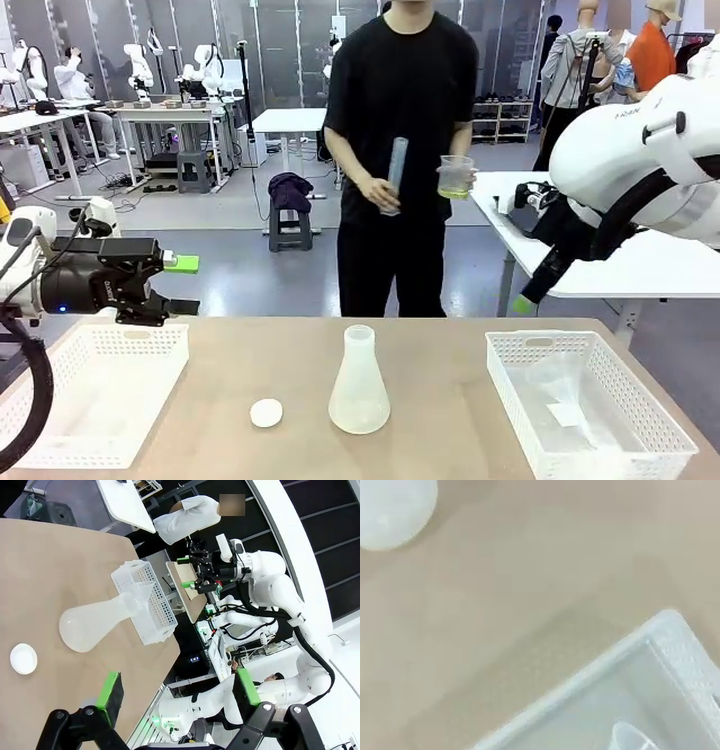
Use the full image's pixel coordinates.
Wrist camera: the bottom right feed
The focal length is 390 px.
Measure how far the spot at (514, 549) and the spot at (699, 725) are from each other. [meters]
0.241
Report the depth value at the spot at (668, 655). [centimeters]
34.6
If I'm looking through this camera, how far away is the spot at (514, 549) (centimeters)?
36.4
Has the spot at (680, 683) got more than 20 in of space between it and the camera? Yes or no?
No
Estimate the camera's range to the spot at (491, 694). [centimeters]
34.9
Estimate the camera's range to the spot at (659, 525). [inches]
14.3
